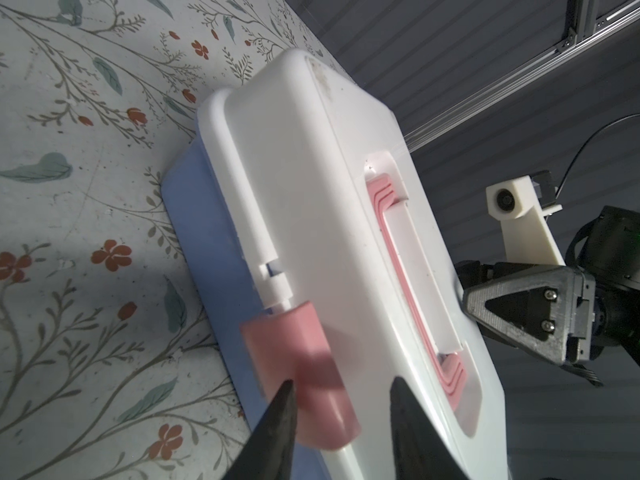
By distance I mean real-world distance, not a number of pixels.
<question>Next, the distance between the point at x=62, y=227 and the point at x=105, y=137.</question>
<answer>59mm.</answer>
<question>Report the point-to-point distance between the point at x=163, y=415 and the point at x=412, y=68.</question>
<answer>733mm.</answer>
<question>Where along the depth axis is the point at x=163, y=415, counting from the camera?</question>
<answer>149mm.</answer>
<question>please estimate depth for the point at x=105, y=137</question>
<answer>174mm.</answer>
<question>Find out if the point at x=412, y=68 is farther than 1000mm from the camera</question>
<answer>No.</answer>
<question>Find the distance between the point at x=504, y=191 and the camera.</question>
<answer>226mm.</answer>
